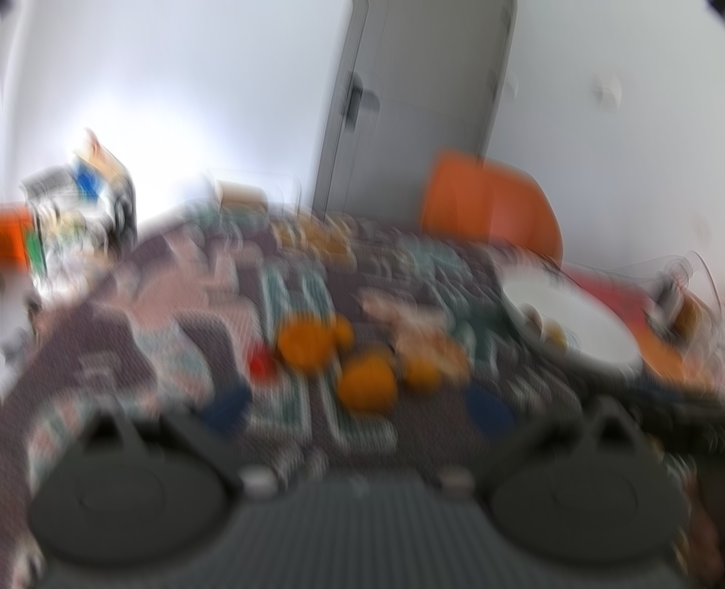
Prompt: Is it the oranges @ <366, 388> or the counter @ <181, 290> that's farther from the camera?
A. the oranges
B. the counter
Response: B

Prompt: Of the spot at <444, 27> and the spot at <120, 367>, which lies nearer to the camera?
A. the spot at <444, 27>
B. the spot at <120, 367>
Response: B

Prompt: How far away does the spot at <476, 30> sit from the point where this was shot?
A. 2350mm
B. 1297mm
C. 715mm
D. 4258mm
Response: B

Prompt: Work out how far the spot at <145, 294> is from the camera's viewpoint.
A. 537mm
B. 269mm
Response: B

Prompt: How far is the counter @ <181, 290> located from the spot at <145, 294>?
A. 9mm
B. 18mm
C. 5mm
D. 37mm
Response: D

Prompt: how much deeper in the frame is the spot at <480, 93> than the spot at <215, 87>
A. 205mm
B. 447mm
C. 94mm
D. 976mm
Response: A

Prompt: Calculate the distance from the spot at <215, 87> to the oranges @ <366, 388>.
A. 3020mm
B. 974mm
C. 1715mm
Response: C

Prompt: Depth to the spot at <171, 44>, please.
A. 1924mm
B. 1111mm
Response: B

